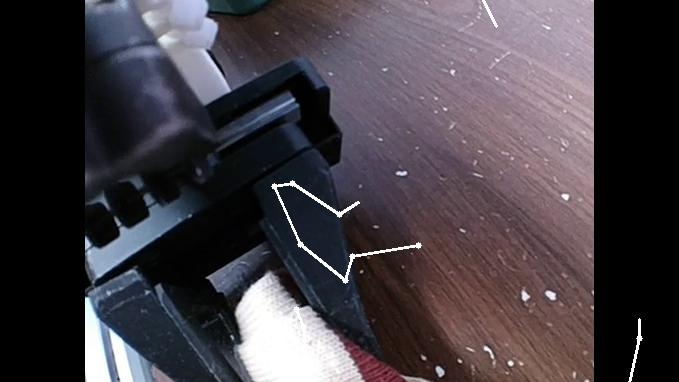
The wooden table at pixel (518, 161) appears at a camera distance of 150mm.
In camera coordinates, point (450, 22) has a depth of 215mm.
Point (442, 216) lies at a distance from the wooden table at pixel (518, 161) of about 42mm.
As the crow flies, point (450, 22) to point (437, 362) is 194mm.
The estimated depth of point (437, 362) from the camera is 120mm.
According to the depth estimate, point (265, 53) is 263mm from the camera.
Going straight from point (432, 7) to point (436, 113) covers 102mm.
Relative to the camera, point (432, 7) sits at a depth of 230mm.
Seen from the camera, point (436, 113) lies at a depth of 179mm.
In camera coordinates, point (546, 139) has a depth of 151mm.
